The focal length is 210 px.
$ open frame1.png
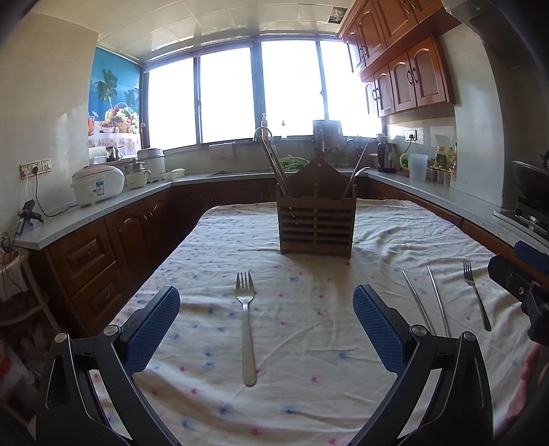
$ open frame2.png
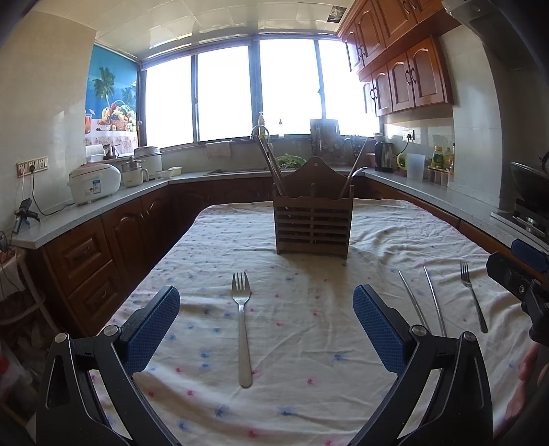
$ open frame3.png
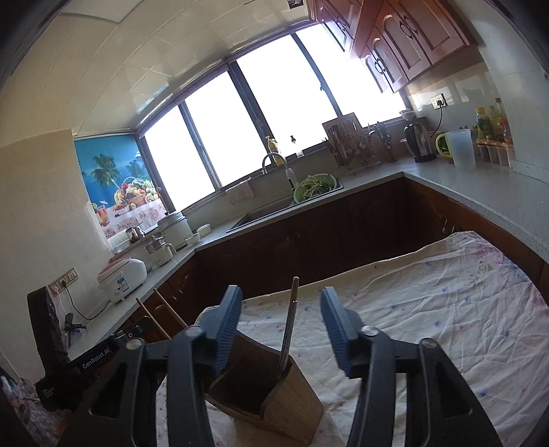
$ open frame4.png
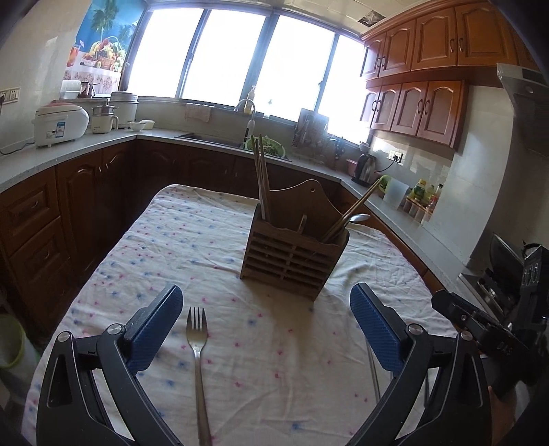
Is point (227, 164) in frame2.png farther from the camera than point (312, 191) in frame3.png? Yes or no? Yes.
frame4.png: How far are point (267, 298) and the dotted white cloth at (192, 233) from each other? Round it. 0.2 metres.
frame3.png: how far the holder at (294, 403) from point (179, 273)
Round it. 1.3 metres.
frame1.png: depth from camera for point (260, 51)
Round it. 1.7 metres.
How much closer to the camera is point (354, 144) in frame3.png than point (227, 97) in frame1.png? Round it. 0.6 metres.
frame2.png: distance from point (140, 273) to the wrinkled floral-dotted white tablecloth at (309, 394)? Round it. 1.2 metres.
